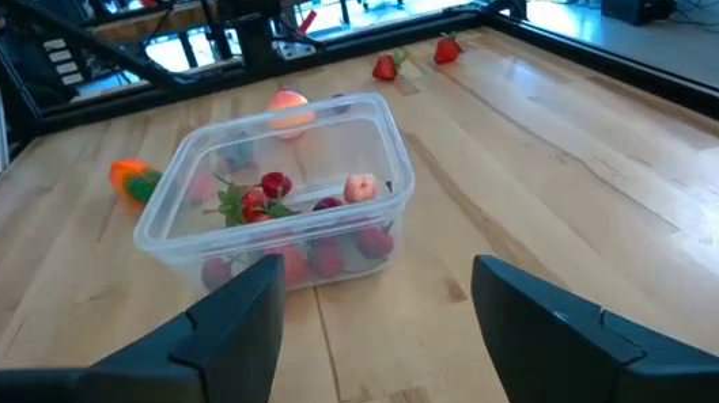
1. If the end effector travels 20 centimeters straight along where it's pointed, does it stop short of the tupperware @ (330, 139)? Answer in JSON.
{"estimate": true}
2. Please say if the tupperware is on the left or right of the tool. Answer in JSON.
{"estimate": "left"}
